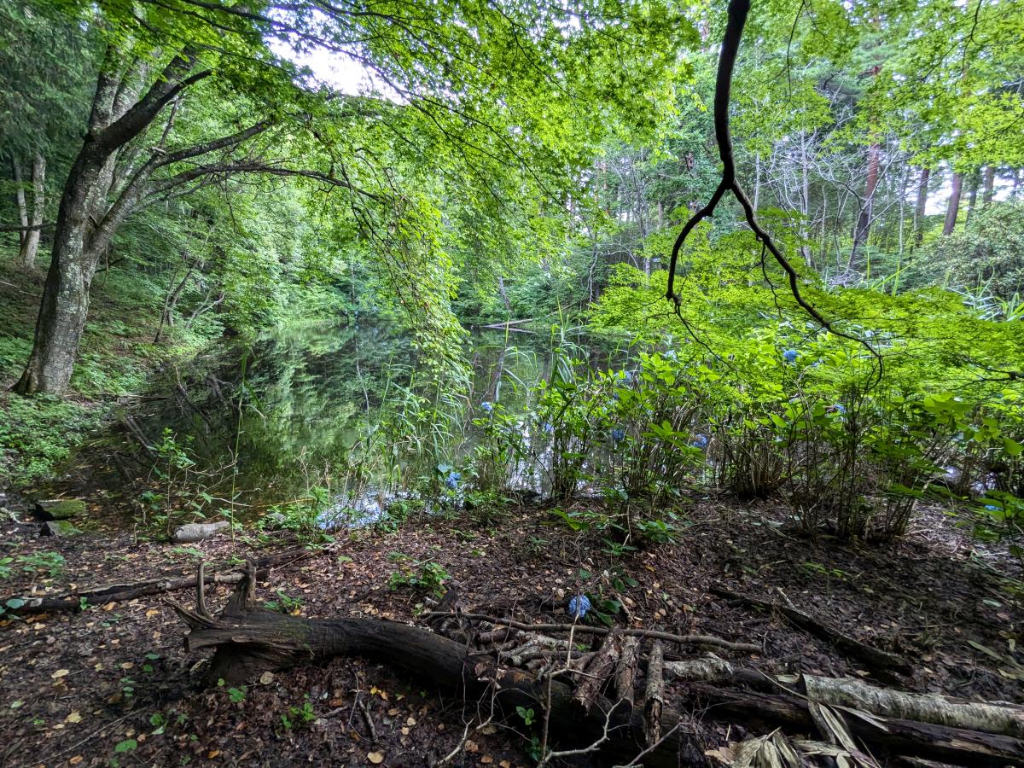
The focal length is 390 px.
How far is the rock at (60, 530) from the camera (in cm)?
301.0
